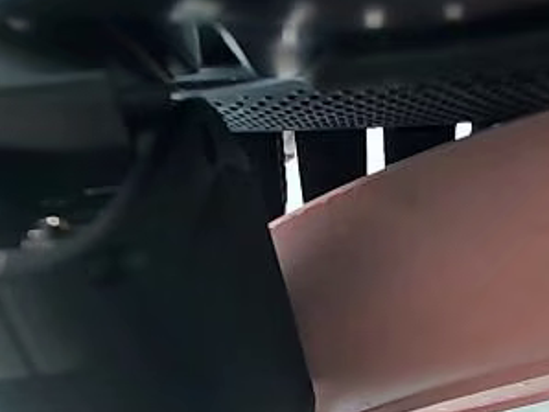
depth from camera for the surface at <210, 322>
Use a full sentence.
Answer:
The camera sees the surface at <210, 322> at a depth of 0.054 m.
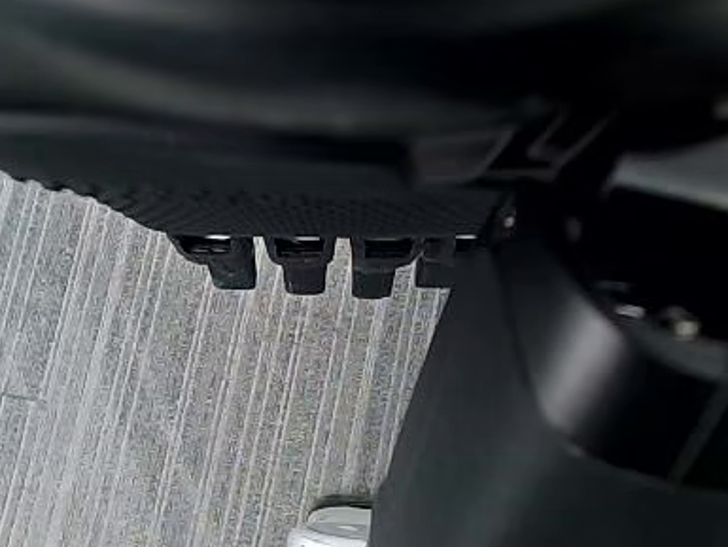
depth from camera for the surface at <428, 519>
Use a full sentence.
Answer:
The camera sees the surface at <428, 519> at a depth of 0.063 m.
